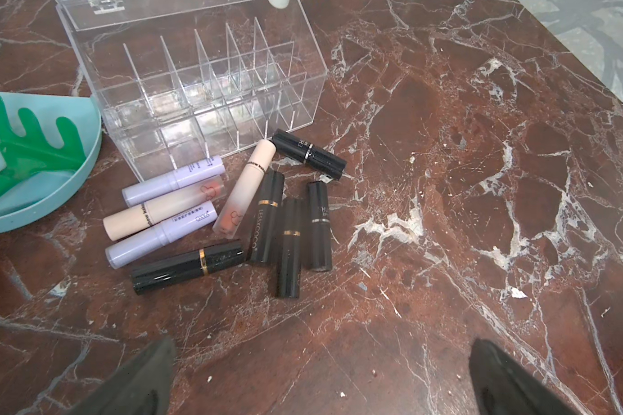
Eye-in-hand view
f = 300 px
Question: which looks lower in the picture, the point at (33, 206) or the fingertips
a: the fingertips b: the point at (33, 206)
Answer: a: the fingertips

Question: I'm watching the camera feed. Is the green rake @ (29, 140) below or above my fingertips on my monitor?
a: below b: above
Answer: b: above

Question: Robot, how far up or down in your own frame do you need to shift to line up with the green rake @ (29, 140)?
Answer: Up: 9 millimeters

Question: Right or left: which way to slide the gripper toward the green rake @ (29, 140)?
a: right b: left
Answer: b: left

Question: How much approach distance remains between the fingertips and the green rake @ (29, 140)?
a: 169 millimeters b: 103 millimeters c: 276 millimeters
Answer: a: 169 millimeters

